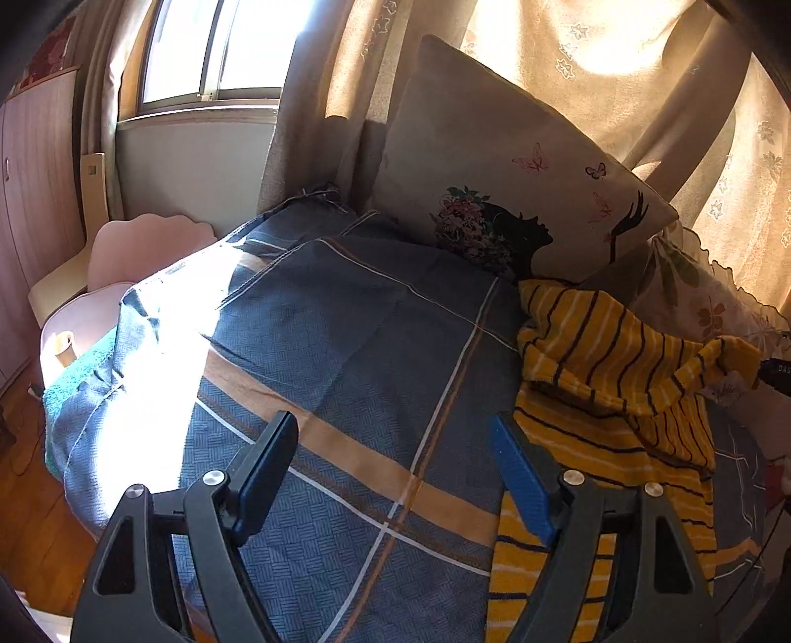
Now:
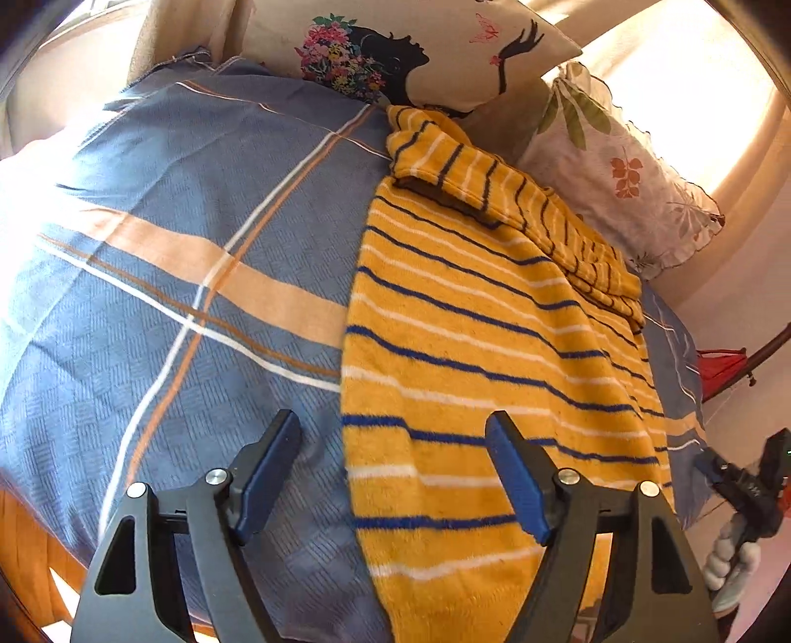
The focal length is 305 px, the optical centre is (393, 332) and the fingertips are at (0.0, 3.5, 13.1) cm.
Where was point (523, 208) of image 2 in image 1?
[625, 390]
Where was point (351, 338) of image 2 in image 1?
[500, 544]
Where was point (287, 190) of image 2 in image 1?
[449, 401]
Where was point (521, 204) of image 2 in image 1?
[624, 386]
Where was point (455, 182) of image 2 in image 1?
[570, 378]
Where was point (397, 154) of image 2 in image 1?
[524, 347]
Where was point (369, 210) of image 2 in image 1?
[512, 424]
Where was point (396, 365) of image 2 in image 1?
[525, 558]
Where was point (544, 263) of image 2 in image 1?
[638, 453]
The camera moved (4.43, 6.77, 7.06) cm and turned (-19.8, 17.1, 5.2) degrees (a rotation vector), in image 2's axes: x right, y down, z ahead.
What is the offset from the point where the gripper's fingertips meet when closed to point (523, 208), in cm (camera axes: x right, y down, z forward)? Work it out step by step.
In image 1: (625, 390)
Lens distortion: too large to triangulate
Depth by eye ≈ 27.9 cm
Right of the camera ≈ 13.6 cm
Down from the camera ≈ -12.9 cm
Offset = (right, down, depth) - fingertips = (13.6, -12.9, 27.9) - (0.0, 3.5, 13.1) = (13.6, -16.4, 14.8) cm
If I closed now, would that point be between the fingertips? no
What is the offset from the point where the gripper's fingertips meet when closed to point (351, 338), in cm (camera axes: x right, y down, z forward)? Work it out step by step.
In image 1: (500, 544)
Lens distortion: too large to triangulate
Depth by eye ≈ 13.7 cm
Right of the camera = (x - centre x) × depth / focal length = (351 - 393) × 13.7 / 305 = -1.9 cm
Down from the camera = (y - centre y) × depth / focal length = (338 - 332) × 13.7 / 305 = 0.3 cm
Offset = (right, down, depth) - fingertips = (-1.9, 0.3, 13.7) - (0.0, 3.5, 13.1) = (-1.9, -3.2, 0.6) cm
If I closed now, would that point be between the fingertips? no
